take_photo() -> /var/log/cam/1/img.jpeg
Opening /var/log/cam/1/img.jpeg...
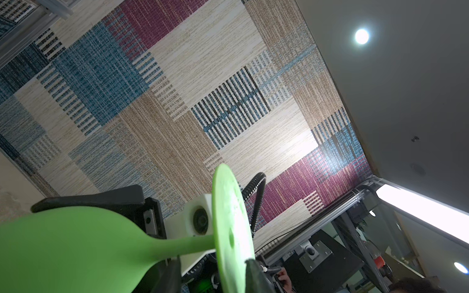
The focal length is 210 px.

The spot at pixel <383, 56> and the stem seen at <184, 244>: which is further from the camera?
the spot at pixel <383, 56>

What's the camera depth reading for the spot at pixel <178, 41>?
24.1 inches

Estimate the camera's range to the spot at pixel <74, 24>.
21.6 inches

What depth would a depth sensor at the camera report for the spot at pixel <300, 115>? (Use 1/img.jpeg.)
28.7 inches

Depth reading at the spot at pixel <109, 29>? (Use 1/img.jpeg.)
22.4 inches

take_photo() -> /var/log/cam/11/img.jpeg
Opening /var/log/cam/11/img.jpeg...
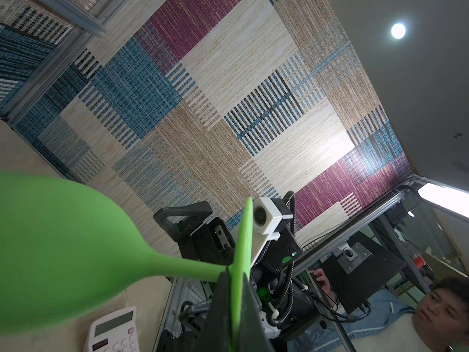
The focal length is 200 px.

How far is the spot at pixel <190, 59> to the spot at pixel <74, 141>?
17.9 inches

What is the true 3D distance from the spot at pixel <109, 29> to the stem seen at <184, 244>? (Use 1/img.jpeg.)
26.8 inches

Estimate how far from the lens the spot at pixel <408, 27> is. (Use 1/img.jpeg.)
59.0 inches

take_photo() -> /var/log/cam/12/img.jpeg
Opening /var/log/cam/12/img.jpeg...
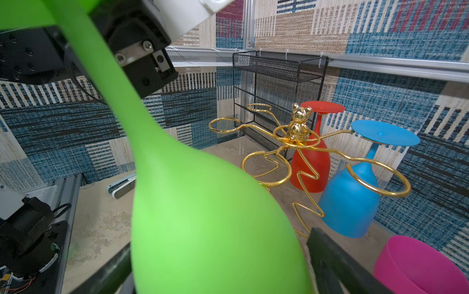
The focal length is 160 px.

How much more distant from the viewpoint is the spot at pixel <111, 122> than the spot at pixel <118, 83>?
21.8 inches

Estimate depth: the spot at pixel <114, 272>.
2.5 inches

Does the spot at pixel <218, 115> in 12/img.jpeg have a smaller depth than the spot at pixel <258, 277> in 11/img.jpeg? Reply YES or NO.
NO

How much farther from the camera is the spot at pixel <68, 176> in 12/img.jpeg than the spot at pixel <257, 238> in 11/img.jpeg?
13.9 inches

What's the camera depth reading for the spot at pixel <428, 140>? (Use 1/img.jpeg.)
75.7 inches

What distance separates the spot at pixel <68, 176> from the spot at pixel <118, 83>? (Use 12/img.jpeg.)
31.1 inches

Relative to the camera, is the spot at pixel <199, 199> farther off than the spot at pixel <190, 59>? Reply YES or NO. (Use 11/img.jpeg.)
YES

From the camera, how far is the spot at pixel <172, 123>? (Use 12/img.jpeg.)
28.8 inches

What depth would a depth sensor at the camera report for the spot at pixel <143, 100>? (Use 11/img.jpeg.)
24.3 inches

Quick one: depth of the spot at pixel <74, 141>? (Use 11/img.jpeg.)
25.5 inches

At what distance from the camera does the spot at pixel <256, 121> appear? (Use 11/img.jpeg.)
25.4 inches

